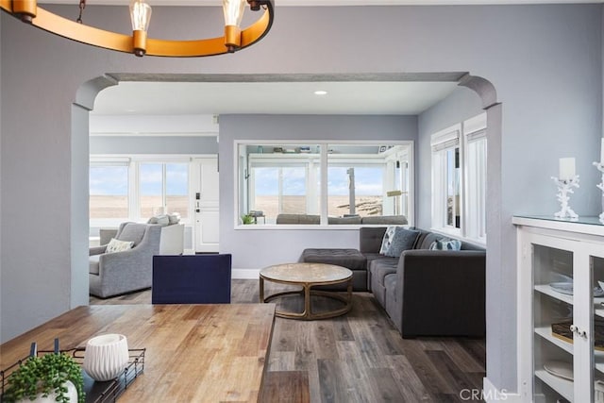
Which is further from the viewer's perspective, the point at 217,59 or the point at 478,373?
the point at 478,373

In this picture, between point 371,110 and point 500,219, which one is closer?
point 500,219

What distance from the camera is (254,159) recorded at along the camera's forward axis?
5.98 metres

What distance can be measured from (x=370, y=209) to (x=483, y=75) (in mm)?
4001

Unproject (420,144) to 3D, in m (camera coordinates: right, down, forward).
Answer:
(1.83, -0.88, 5.59)

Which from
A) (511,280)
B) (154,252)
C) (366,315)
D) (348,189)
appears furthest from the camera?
(348,189)

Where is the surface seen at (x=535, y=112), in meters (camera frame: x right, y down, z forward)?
(1.39, -0.53, 2.15)

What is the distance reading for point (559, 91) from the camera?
7.07ft

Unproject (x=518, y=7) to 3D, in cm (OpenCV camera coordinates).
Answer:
(129, -116, 215)

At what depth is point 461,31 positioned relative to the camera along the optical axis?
2148 millimetres

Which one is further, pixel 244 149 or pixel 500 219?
pixel 244 149

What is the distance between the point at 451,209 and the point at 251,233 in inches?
115

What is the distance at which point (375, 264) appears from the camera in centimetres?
437

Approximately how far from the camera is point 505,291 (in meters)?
2.13

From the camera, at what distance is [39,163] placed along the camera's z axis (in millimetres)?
2172

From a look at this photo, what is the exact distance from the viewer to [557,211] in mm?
2139

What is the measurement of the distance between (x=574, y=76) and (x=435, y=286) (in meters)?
1.87

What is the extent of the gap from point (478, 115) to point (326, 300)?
2673 millimetres

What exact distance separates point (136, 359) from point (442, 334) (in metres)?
2.85

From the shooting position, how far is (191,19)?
2156 mm

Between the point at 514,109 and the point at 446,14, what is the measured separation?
69 cm

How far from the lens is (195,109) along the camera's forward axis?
5.52m

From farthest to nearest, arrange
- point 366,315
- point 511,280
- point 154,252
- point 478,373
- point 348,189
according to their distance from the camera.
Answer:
point 348,189, point 154,252, point 366,315, point 478,373, point 511,280
